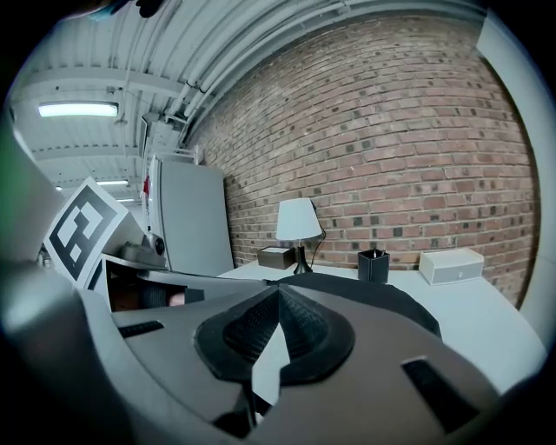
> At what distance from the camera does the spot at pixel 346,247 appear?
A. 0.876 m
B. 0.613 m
B
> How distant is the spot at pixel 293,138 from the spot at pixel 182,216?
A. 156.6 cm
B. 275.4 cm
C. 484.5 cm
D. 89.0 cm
D
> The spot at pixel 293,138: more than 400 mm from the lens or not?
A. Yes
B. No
A
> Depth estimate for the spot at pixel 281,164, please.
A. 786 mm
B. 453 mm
A
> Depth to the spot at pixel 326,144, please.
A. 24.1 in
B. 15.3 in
A
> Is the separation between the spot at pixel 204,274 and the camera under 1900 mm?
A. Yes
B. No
A
